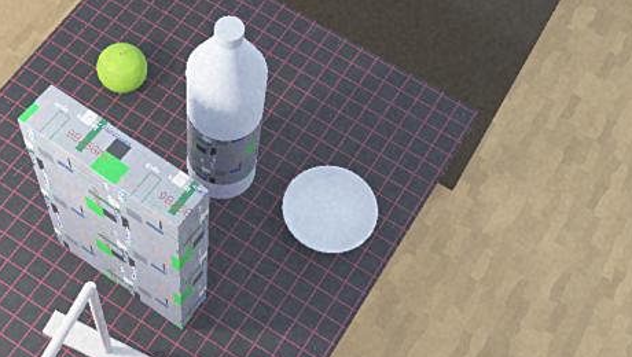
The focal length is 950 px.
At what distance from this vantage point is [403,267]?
207.1cm

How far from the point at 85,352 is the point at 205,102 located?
332 mm

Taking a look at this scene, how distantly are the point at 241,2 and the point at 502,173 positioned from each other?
102.5cm

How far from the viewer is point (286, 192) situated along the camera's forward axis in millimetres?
1204

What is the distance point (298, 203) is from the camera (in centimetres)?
122.0

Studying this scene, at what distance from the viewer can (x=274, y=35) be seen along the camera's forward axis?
1340mm

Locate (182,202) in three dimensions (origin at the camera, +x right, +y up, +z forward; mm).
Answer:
(-124, -22, 875)

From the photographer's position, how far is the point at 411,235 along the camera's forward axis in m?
2.107

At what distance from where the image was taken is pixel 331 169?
4.031ft

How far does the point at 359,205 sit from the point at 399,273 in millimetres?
862

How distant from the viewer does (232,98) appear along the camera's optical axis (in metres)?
1.008

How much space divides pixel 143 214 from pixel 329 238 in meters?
0.365

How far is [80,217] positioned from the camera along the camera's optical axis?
1025mm

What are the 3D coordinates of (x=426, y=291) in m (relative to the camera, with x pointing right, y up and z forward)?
(0.236, -0.243, 2.052)

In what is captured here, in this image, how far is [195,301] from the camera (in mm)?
1114

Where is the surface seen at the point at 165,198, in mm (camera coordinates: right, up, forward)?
(-139, -18, 875)
